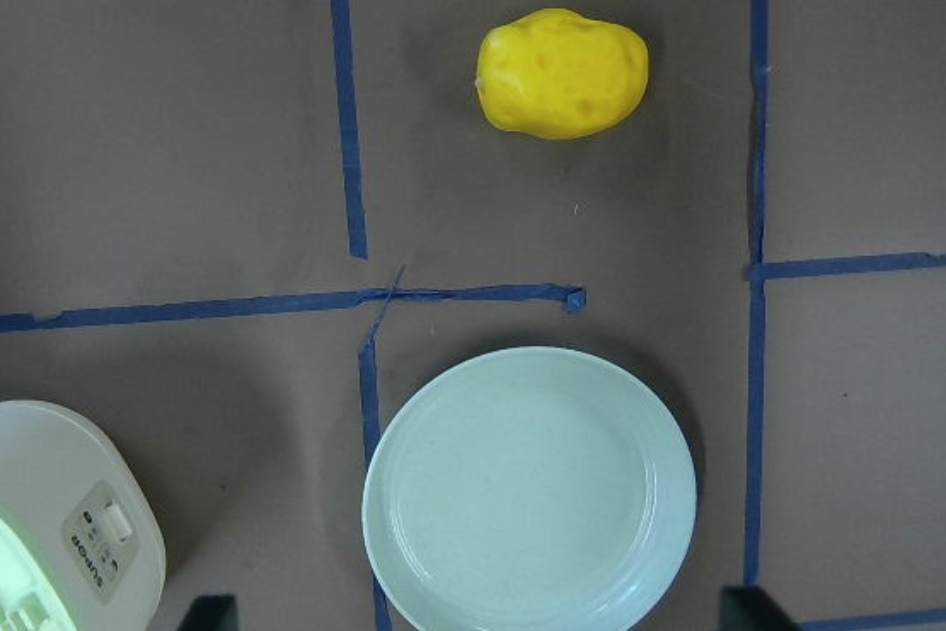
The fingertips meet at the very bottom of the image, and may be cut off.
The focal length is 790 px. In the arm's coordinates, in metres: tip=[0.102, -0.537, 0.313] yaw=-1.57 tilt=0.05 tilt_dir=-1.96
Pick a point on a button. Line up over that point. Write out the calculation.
Button: at (116, 527)
Spot straight below the gripper: (412, 361)
Error right in the image ≈ -0.153 m
Error up in the image ≈ -0.069 m
Image right, in the arm's axes = (cos(yaw), sin(yaw)) = (cos(-1.57), sin(-1.57)) = (0.001, -1.000)
Image up, in the arm's axes = (-sin(yaw), cos(yaw)) = (1.000, 0.001)
Move = error right × image right + error up × image up = -0.153 × (0.001, -1.000) + (-0.069) × (1.000, 0.001) = (-0.069, 0.153) m
Target = tip + move = (0.102, -0.537) + (-0.069, 0.153) = (0.033, -0.384) m
Distance to move = √((-0.069)² + 0.153²) = 0.168 m
Already lined up (within 0.02 m)? 0.168 ≥ 0.02, so no
